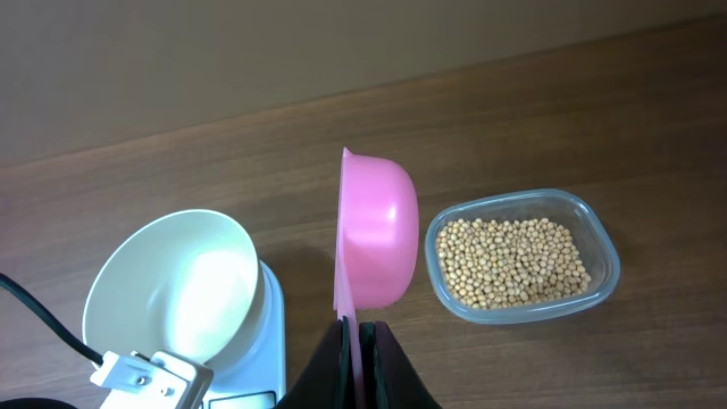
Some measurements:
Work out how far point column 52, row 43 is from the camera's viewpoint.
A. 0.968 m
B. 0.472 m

B. 0.472 m

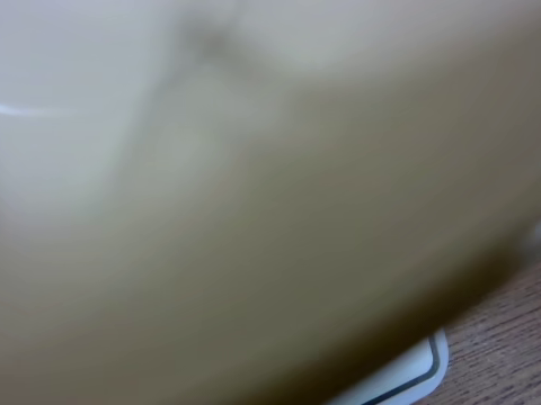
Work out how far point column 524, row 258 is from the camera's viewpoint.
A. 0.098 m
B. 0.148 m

B. 0.148 m

